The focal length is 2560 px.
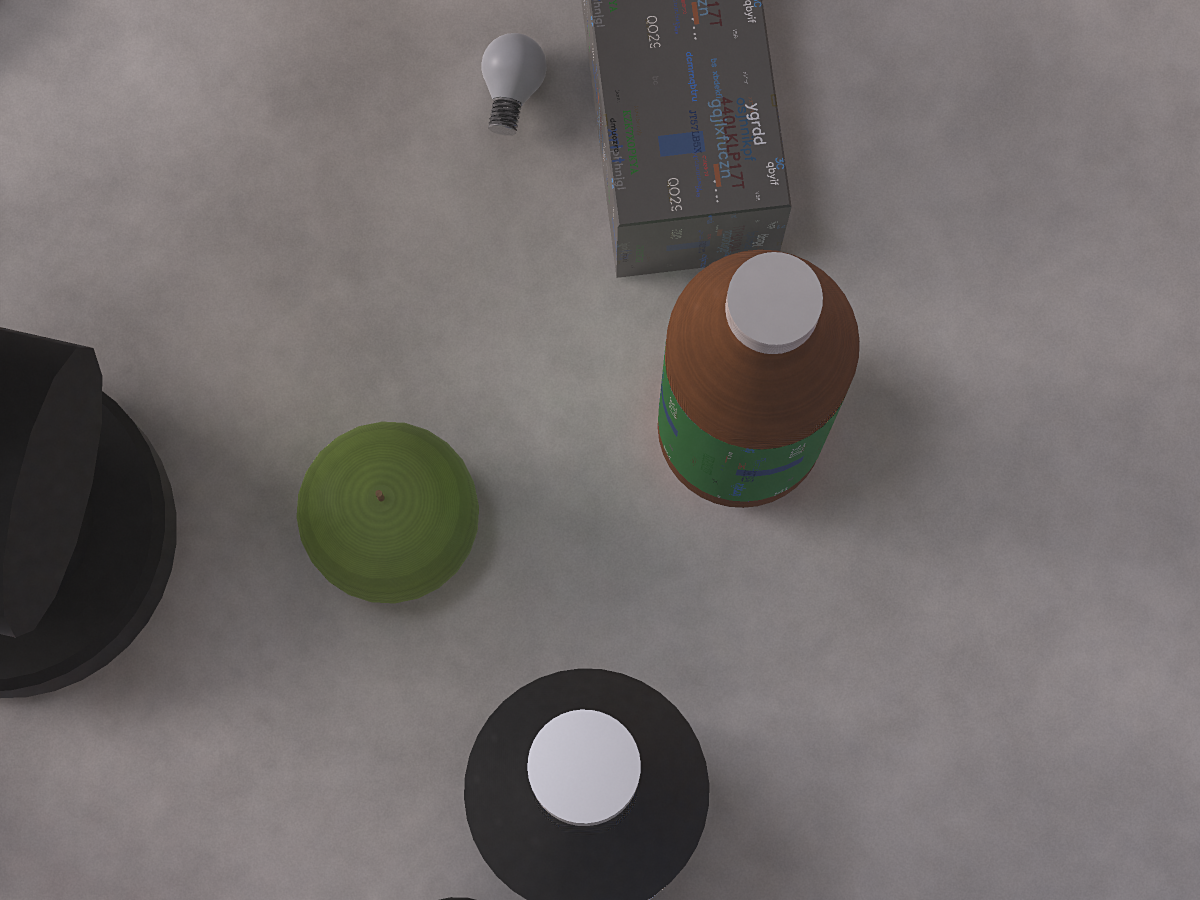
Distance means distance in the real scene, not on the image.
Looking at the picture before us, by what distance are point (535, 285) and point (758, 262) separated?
22.1 cm

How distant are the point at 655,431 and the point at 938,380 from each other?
113 mm

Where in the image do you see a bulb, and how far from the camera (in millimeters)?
[511, 78], 1004 millimeters

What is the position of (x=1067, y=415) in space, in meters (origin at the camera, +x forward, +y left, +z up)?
(1.002, -0.183, 0.014)

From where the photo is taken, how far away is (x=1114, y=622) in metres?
0.986

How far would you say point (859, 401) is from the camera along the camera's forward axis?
39.49 inches

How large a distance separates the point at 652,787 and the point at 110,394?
35.1cm

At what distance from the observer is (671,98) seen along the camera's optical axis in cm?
94.8

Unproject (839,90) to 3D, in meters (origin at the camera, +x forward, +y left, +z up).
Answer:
(1.027, -0.096, 0.144)

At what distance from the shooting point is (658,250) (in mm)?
979

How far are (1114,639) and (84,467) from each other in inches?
15.67

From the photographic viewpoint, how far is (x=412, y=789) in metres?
0.975

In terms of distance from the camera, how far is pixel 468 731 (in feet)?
3.211

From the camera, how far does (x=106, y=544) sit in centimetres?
95.7

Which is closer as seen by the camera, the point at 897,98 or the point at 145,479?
the point at 145,479

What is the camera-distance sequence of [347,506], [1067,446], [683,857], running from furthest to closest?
1. [1067,446]
2. [347,506]
3. [683,857]

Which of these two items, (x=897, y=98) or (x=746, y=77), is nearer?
(x=746, y=77)

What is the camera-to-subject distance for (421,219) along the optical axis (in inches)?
40.04
